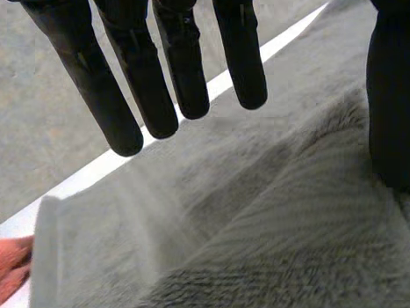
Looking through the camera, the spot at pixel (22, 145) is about 540 mm away.
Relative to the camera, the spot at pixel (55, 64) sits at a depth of 530 mm.
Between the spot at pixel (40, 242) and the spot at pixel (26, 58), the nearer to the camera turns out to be the spot at pixel (40, 242).
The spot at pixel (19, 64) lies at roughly 518 mm from the camera.
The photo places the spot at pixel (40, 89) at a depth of 531 mm.
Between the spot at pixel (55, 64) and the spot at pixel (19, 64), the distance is 47 mm.
